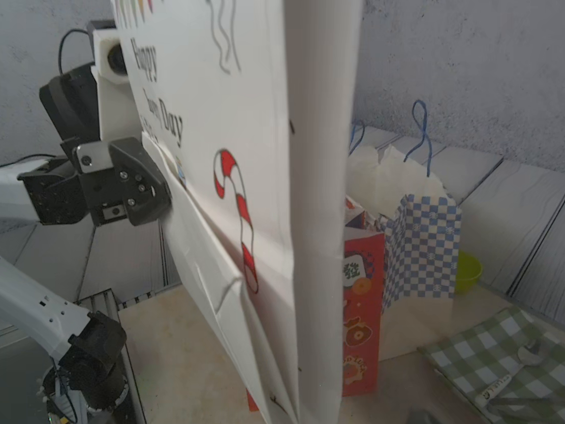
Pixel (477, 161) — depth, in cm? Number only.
71.6
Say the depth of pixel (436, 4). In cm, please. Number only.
69.7
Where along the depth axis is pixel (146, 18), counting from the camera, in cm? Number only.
12.7
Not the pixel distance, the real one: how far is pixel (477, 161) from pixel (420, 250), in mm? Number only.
289
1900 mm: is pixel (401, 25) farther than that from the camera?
No
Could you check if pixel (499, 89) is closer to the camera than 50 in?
Yes
